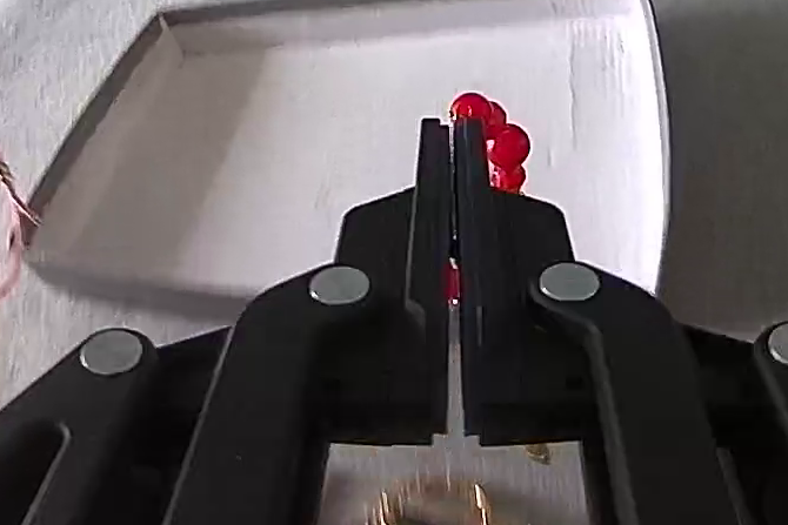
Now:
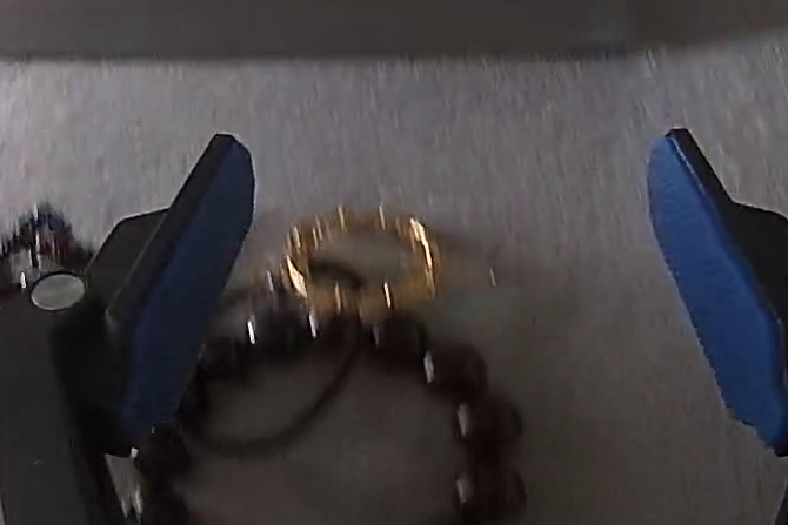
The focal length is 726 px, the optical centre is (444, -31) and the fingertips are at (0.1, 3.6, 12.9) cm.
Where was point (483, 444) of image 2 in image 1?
out of view
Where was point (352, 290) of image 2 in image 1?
out of view
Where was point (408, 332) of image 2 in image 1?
out of view
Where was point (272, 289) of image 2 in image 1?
out of view
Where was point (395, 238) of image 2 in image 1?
[458, 497]
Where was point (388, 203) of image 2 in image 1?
[453, 468]
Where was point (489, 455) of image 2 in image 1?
out of view
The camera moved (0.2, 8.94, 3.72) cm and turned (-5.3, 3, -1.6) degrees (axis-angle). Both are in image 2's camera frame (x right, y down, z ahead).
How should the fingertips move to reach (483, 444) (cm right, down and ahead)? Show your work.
In image 1: out of view, so can't triangulate
Depth ≈ 12.2 cm
Right of the camera ≈ 0.8 cm
Down from the camera ≈ 9.5 cm
From the fingertips = (right, down, depth) − fingertips = (0.8, 9.5, 12.2) − (0.1, 3.6, 12.9) = (0.7, 5.9, -0.7) cm
Between the fingers? no
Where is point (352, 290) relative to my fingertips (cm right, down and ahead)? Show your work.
In image 1: out of view, so can't triangulate
Depth ≈ 15.4 cm
Right of the camera ≈ -2.1 cm
Down from the camera ≈ 7.4 cm
From the fingertips = (right, down, depth) − fingertips = (-2.1, 7.4, 15.4) − (0.1, 3.6, 12.9) = (-2.2, 3.8, 2.5) cm
Between the fingers? no
